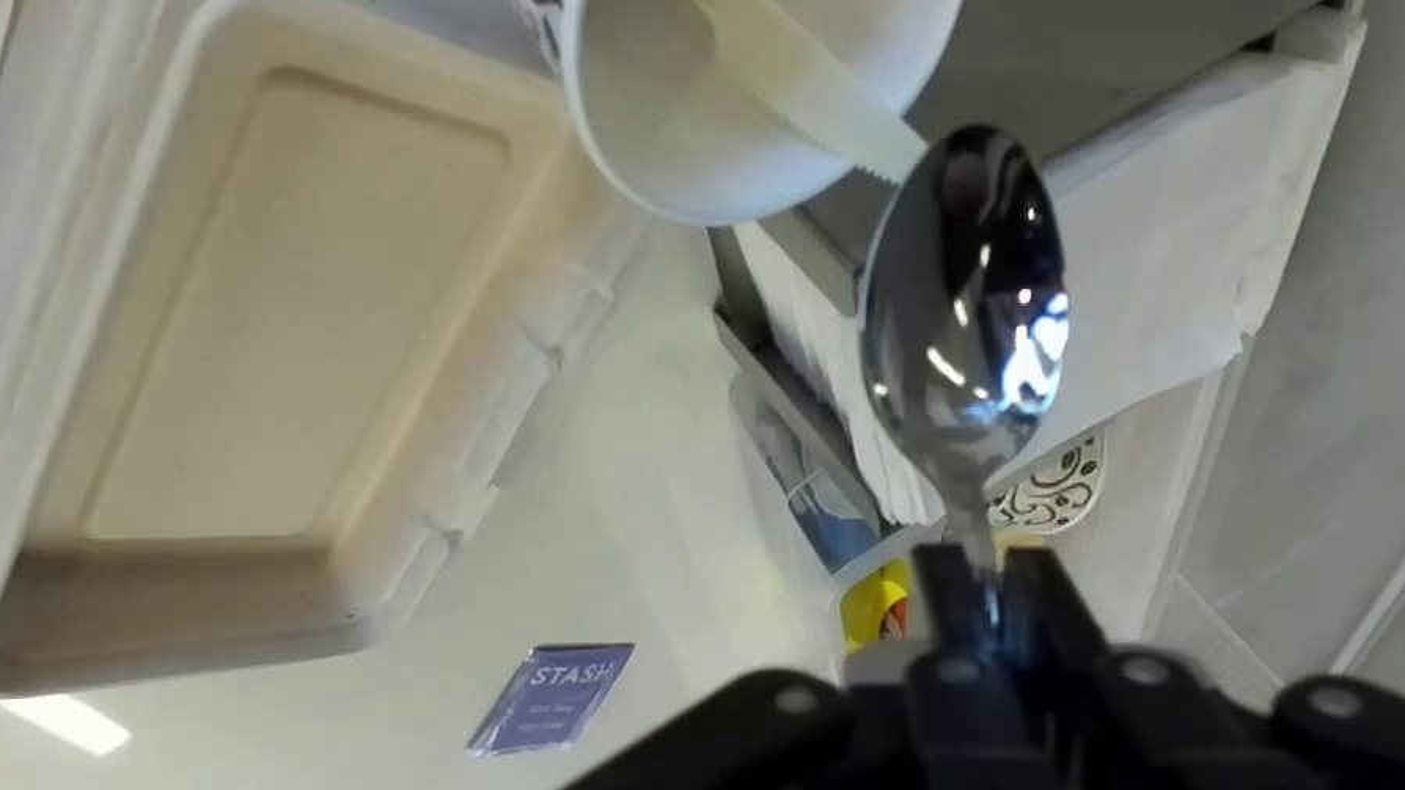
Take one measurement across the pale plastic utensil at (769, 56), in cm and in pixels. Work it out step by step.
Physical size ≈ 1.8 cm
Edge pixels: (742, 87), (800, 23)
Apparent size = √((800 - 742)² + (87 - 23)²) = 86 px
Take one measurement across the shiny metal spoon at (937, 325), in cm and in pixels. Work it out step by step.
Physical size ≈ 3.3 cm
Edge pixels: (858, 325), (1069, 325)
Apparent size = 1069 - 858 = 211 px
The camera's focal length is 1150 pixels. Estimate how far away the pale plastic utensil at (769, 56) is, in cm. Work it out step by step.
Distance = focal length × physical size / apparent size = 1150 × 1.8 / 86 = 24.1 cm
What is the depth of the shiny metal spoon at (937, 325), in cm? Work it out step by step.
Distance = focal length × physical size / apparent size = 1150 × 3.3 / 211 = 18.0 cm
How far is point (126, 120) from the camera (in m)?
0.234
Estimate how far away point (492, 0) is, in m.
0.301
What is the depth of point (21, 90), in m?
0.232
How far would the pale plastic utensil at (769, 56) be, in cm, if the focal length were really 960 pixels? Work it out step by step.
Distance = focal length × physical size / apparent size = 960 × 1.8 / 86 = 20.1 cm
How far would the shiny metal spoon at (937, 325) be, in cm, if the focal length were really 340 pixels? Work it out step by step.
Distance = focal length × physical size / apparent size = 340 × 3.3 / 211 = 5.3 cm
